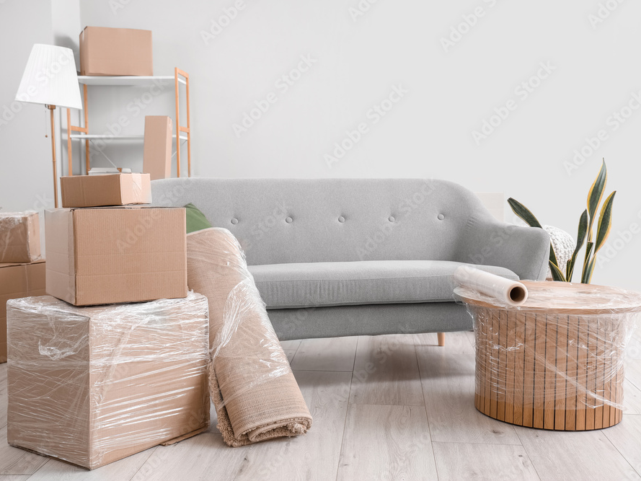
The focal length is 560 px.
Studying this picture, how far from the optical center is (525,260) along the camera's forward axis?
2.17 m

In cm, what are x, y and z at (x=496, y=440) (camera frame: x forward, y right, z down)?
(155, 49, 56)

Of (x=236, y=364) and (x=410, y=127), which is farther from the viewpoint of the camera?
(x=410, y=127)

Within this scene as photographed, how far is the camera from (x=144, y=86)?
351 centimetres

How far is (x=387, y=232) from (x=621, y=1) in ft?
7.65

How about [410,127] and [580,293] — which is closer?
[580,293]

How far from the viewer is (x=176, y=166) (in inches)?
139

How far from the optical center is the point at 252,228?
246cm

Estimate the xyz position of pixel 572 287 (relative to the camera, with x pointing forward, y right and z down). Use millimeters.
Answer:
(1853, 833, 155)

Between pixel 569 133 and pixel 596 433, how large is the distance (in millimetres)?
2424

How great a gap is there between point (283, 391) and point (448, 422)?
52 centimetres

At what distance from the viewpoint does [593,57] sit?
3.51 m

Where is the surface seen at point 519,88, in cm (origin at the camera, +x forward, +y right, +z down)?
(353, 126, -96)

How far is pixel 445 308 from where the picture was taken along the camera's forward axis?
208 cm

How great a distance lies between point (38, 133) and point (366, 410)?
256 centimetres

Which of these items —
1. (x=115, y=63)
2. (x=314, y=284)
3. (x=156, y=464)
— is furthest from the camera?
(x=115, y=63)

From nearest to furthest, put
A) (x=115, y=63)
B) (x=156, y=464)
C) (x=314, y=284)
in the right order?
(x=156, y=464)
(x=314, y=284)
(x=115, y=63)

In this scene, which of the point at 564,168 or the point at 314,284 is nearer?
the point at 314,284

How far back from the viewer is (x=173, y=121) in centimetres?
351

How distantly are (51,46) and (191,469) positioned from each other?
237 cm

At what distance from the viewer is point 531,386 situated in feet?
5.33

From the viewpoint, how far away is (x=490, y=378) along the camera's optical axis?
171cm

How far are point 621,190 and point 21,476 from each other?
3536 mm
